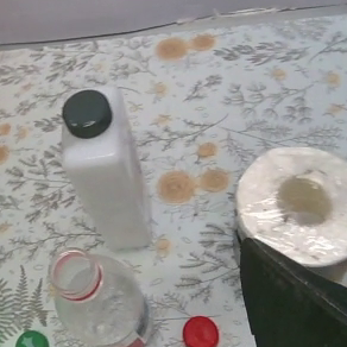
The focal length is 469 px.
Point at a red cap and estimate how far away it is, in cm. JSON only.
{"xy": [201, 335], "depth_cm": 40.8}
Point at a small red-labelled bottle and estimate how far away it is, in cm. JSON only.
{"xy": [100, 309], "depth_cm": 30.6}
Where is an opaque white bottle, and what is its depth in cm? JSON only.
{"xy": [104, 167], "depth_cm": 33.7}
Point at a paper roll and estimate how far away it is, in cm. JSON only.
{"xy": [305, 205], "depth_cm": 34.6}
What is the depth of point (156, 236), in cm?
47.1
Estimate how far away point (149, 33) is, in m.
0.618
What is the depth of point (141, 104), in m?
0.560
